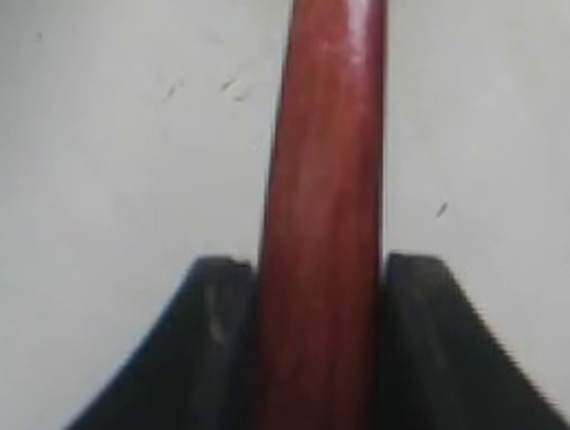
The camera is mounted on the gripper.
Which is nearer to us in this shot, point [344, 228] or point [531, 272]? It's point [344, 228].
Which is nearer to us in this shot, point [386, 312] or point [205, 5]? It's point [386, 312].
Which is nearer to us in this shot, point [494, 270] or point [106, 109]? It's point [106, 109].
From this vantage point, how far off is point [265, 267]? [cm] It's 11.2 cm away.
